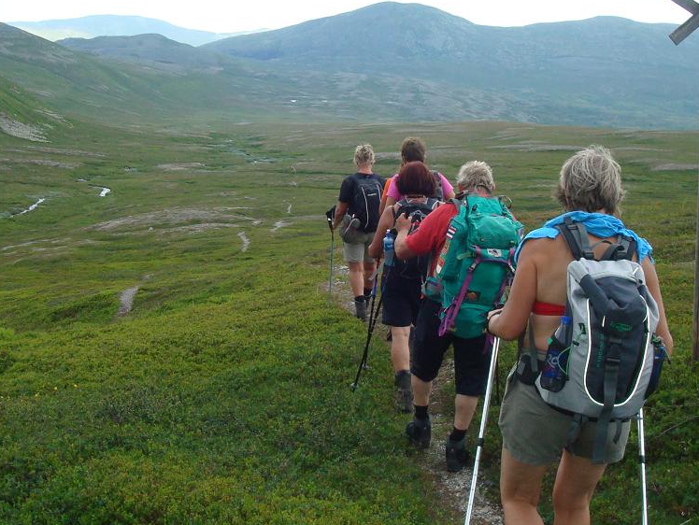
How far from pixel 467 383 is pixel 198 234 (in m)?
62.7

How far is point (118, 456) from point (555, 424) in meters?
6.42

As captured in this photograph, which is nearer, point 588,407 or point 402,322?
point 588,407

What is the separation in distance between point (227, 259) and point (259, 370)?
122ft

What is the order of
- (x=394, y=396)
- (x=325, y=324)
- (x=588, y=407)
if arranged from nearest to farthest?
(x=588, y=407)
(x=394, y=396)
(x=325, y=324)

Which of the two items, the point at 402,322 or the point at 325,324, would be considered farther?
the point at 325,324

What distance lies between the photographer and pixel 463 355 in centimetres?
969

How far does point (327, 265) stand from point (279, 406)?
18.7 metres

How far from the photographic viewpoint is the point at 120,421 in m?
11.7

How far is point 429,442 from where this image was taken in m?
11.1

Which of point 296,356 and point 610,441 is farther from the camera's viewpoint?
point 296,356

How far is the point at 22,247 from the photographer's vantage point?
72001 millimetres

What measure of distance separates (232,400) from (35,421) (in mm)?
3244

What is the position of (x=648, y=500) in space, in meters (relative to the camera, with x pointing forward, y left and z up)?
(8.88, -3.54, -2.83)

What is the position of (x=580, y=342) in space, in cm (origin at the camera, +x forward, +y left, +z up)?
(565, -176, -61)

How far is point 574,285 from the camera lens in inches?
225

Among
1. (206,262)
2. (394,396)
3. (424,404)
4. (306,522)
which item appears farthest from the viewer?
(206,262)

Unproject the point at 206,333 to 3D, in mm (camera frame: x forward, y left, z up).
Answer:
(17822, 3536, -1761)

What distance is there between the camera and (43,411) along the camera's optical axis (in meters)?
12.3

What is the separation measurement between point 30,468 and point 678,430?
8.69 m

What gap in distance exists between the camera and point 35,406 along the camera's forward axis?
1270cm

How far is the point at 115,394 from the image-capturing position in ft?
43.1

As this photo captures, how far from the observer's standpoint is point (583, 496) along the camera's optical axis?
629 centimetres
